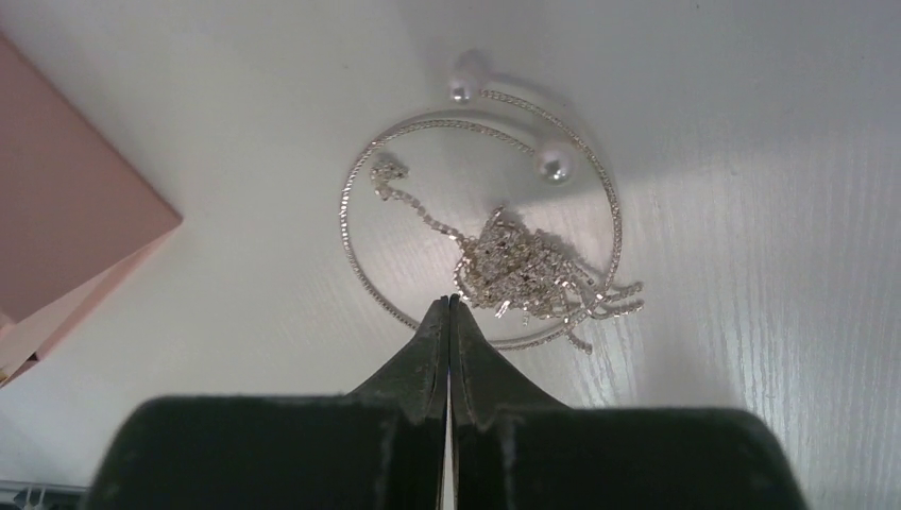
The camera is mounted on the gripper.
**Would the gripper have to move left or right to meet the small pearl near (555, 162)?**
Right.

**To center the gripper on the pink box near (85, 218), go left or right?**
Left.

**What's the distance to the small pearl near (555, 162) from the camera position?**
15.2cm.

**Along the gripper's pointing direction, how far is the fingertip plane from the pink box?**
4.7cm.

